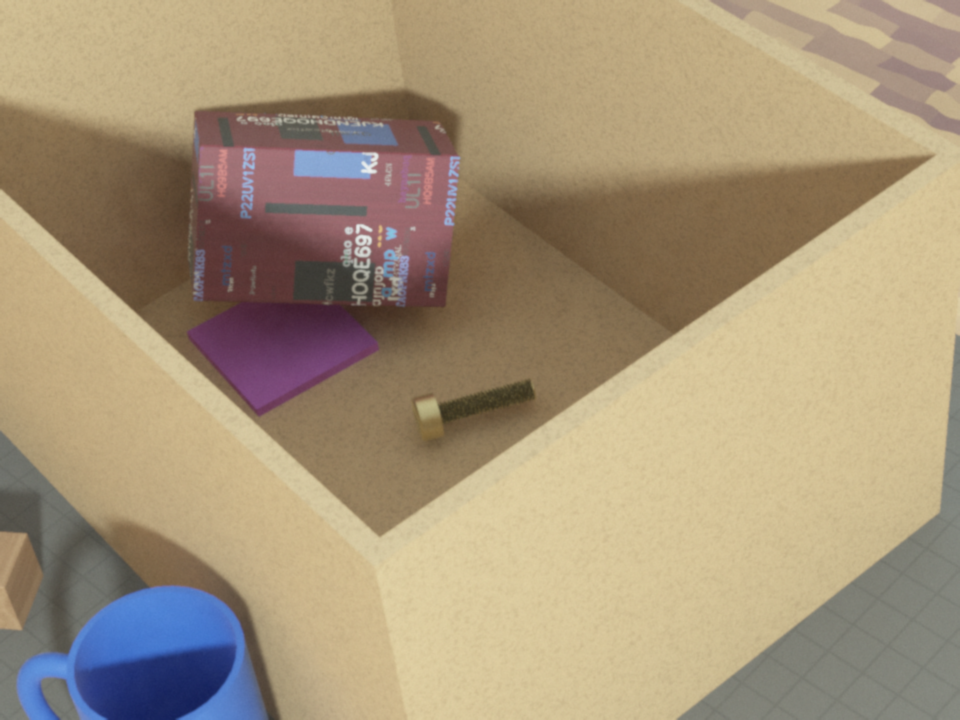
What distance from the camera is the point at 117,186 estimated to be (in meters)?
1.082

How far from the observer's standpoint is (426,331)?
3.621ft

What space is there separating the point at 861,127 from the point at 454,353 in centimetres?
29.7

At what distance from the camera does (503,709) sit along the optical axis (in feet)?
2.694

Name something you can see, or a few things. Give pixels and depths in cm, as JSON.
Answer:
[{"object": "bolt", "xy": [466, 406], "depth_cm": 104.3}, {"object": "tile", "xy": [280, 348], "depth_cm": 109.7}]

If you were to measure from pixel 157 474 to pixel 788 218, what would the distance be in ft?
0.991

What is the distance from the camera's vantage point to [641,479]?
2.620ft

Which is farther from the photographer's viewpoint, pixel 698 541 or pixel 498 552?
pixel 698 541

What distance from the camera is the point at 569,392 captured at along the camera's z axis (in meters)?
1.063

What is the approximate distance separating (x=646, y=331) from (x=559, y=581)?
0.311 meters

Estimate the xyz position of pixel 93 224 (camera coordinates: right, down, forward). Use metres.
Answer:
(-0.200, -0.070, 1.084)

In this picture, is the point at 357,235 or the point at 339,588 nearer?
the point at 339,588

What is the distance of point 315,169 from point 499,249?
0.462 feet

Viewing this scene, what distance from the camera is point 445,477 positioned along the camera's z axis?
3.382ft

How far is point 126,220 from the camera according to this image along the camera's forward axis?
1098 millimetres

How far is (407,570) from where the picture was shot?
0.729 meters

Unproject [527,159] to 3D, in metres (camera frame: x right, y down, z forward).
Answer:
(0.025, -0.106, 1.110)

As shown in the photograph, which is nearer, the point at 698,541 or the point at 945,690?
the point at 698,541
